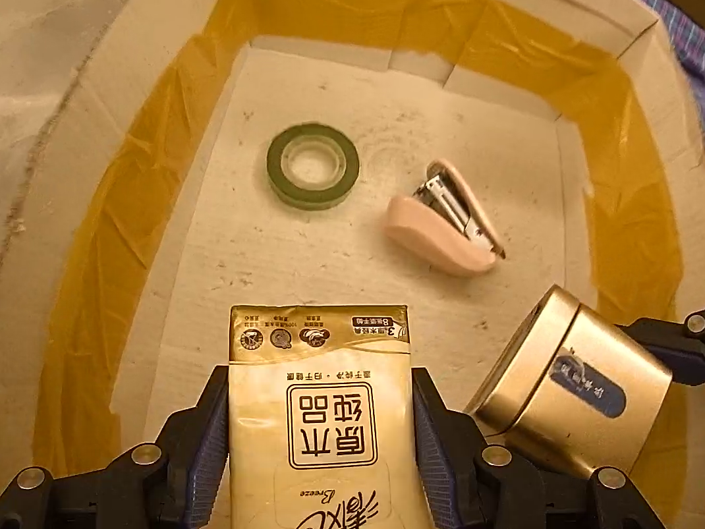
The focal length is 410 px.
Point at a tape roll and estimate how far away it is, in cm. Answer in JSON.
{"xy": [313, 163], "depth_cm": 21.5}
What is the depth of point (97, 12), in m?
0.250
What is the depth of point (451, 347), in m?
0.206
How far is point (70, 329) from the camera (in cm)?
10.9
